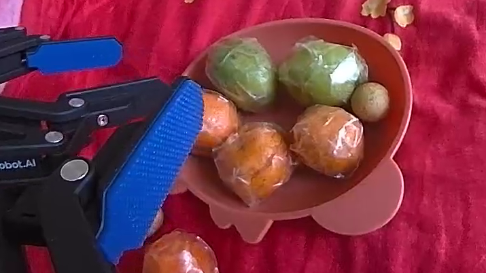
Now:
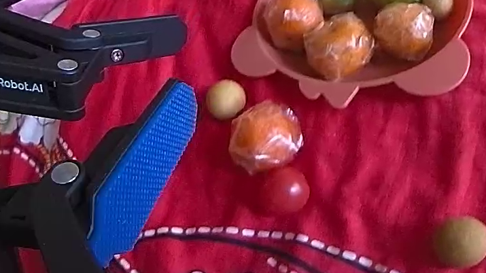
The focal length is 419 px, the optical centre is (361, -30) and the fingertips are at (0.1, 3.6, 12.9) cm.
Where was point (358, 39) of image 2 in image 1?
[270, 158]
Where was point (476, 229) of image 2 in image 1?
out of view
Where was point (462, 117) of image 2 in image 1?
[393, 260]
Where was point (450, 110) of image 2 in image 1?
[379, 251]
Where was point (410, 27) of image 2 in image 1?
[329, 146]
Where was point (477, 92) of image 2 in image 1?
[413, 226]
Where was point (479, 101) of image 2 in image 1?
[415, 240]
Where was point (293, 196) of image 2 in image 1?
out of view
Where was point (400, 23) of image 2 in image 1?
[317, 141]
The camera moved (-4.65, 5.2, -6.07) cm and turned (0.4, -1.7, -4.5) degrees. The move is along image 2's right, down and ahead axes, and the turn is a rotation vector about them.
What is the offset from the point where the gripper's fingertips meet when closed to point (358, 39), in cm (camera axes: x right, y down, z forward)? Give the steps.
Match in image 1: (270, 158)
Lens distortion: too large to triangulate
Estimated depth ≈ 25.7 cm
Right of the camera = (x - centre x) * depth / focal length = (358 - 361) * 25.7 / 419 = -0.2 cm
Down from the camera = (y - centre y) * depth / focal length = (39 - (-30)) * 25.7 / 419 = 4.2 cm
From the fingertips = (right, down, depth) - fingertips = (-0.2, 4.2, 25.7) - (0.1, 3.6, 12.9) = (-0.3, 0.6, 12.8) cm
Between the fingers? no
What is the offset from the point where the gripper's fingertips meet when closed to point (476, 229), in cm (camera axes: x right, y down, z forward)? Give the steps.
Match in image 1: out of view, so can't triangulate
Estimated depth ≈ 15.8 cm
Right of the camera ≈ 5.2 cm
Down from the camera ≈ 11.7 cm
From the fingertips = (right, down, depth) - fingertips = (5.2, 11.7, 15.8) - (0.1, 3.6, 12.9) = (5.1, 8.1, 2.9) cm
Between the fingers? no
